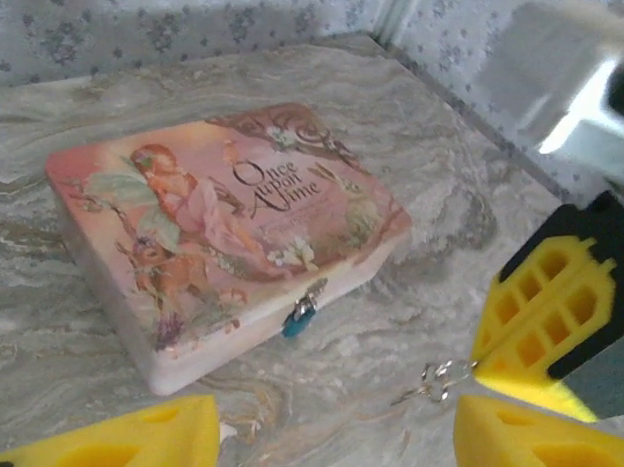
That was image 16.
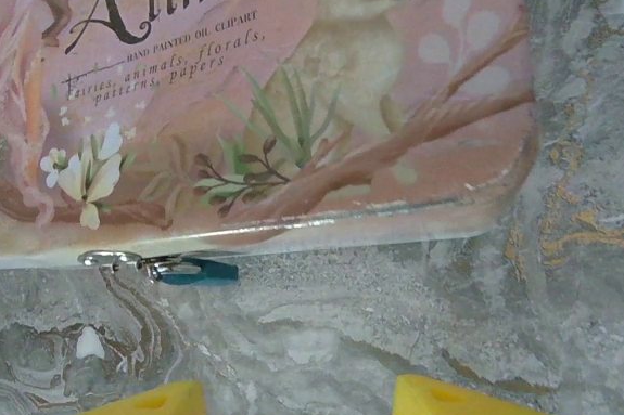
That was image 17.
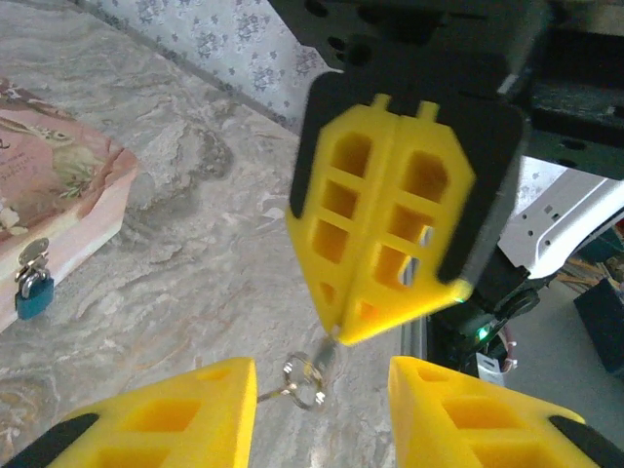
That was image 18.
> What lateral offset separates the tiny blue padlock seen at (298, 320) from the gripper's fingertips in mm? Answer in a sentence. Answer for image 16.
Measured sideways from the fingers, the position of the tiny blue padlock seen at (298, 320) is 29 millimeters left.
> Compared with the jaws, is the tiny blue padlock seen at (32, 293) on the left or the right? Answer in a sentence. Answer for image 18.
With the gripper as reference, the tiny blue padlock seen at (32, 293) sits to the left.
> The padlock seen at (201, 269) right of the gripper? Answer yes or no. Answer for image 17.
No
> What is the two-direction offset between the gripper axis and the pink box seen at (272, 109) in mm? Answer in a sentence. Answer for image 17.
Lining up the fingers on the pink box seen at (272, 109) means moving them 6 millimeters left and 56 millimeters up.
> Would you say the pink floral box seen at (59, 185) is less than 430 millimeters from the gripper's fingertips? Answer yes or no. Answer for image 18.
Yes
